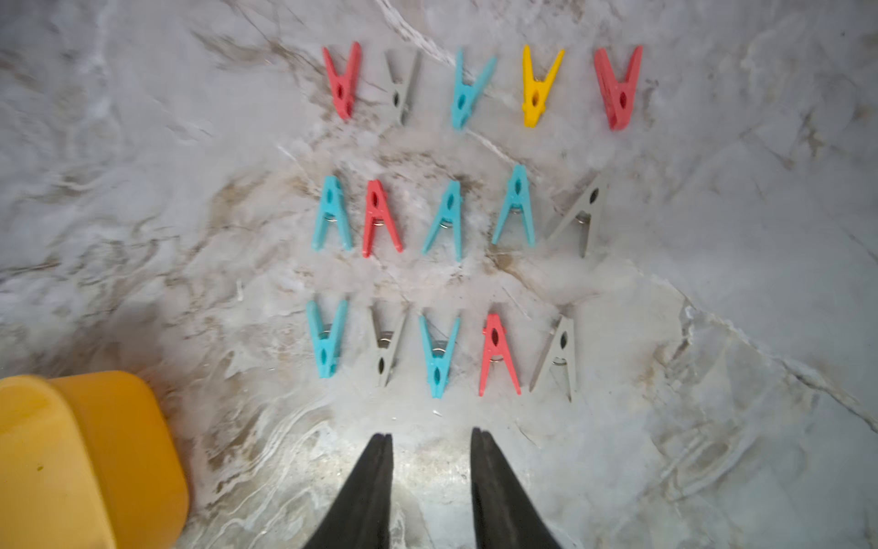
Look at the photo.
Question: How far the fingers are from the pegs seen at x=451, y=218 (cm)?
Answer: 15.8

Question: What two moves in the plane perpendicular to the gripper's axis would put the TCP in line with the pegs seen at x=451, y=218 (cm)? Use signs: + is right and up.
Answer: (1.2, 2.0)

